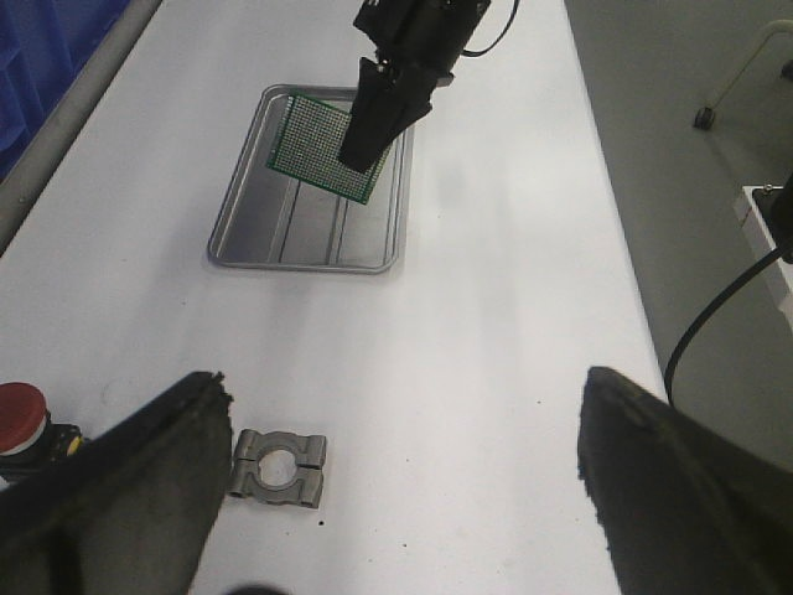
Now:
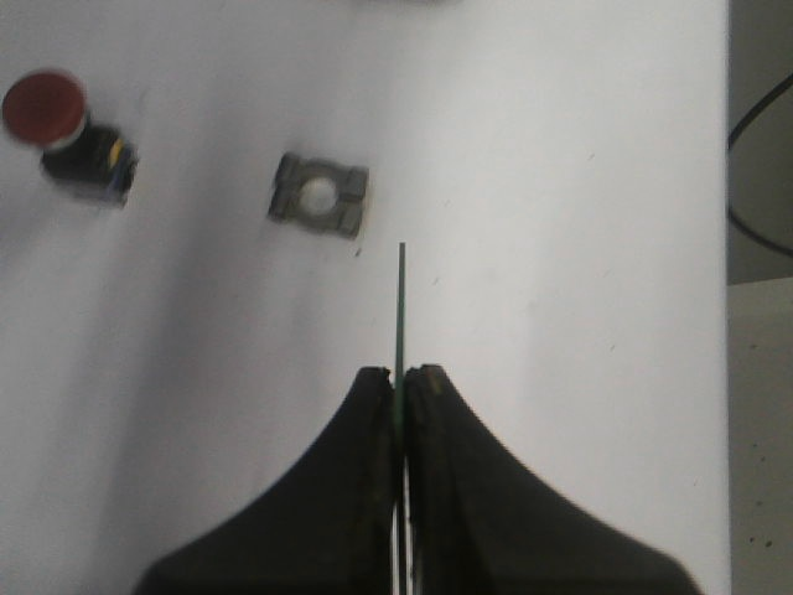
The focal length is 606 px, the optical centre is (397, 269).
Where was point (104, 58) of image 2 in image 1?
[70, 361]
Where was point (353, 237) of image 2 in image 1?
[315, 507]
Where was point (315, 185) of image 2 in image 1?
[273, 458]
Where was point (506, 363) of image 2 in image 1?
out of view
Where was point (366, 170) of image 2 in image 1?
[323, 439]
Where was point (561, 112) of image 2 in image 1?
[501, 359]
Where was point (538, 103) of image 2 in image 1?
[478, 353]
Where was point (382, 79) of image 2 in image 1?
[333, 349]
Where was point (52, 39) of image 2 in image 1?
[21, 349]
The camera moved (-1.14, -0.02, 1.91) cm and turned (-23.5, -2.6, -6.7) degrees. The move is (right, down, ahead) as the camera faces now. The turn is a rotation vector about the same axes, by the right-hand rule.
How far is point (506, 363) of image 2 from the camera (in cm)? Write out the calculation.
In image 1: out of view, so can't triangulate
Depth ≈ 33.3 cm
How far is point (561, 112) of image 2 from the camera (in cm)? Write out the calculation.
In image 1: (501, 359)
Lens distortion: small
Without the rotation = (501, 359) rotated by (23.5, 2.6, 6.7) degrees = (536, 120)
Shift in x = 536 - 561 = -25 px
Pixels from centre = 536 - 397 = 139 px
Depth = (focal length × move right - pixels from centre × move ahead) / shift = (606 × (-1.14) - 139 × 1.91) / (-25) = (-690.84 - 265.49) / (-25) = -956.33 / (-25) = 38.3 cm
